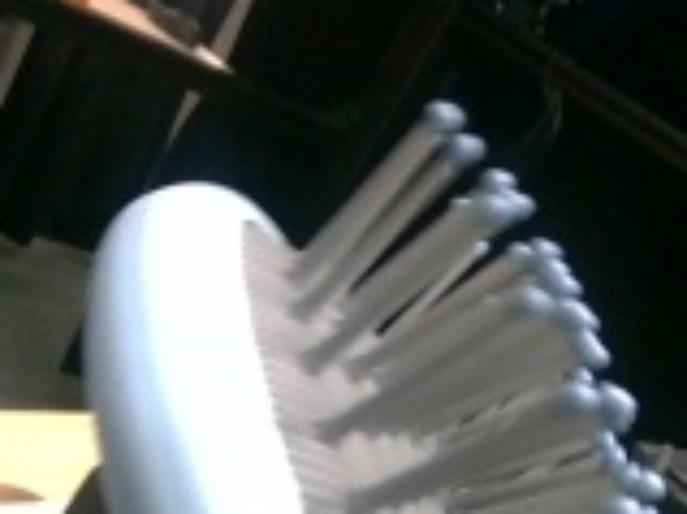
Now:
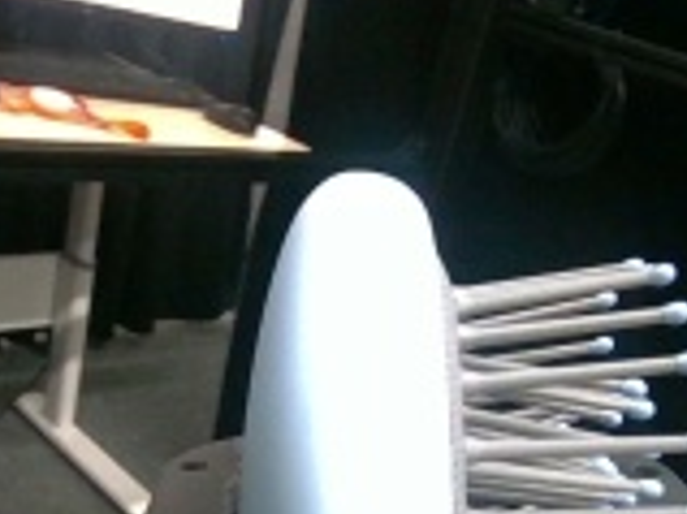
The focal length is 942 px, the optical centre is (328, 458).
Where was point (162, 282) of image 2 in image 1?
[53, 195]
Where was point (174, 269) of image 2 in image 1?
[69, 189]
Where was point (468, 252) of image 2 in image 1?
hidden
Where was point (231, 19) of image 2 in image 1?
out of view
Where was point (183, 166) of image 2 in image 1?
[119, 38]
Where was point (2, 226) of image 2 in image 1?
out of view
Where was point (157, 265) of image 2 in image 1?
[53, 178]
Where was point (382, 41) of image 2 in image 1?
[346, 1]
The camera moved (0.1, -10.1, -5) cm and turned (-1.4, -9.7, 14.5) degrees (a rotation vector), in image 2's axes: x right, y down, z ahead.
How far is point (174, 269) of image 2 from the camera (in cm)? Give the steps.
Same point in image 1: (69, 189)
Lens distortion: small
Corrected for the turn = (69, 189) rotated by (1.4, 9.7, -14.5) degrees = (172, 226)
Parallax in y = 226 − 269 = -43 px
Pixels from centre = 226 − 458 = -232 px
Depth = (focal length × move down − pixels from centre × move ahead) / parallax = (942 × (-10.1) − (-232) × (-5)) / (-43) = (-9514.2 − 1160) / (-43) = -10674.2 / (-43) = 248.2 cm
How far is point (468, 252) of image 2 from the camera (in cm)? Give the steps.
Same point in image 1: hidden, so can't triangulate
Depth by eye ≈ 157.2 cm
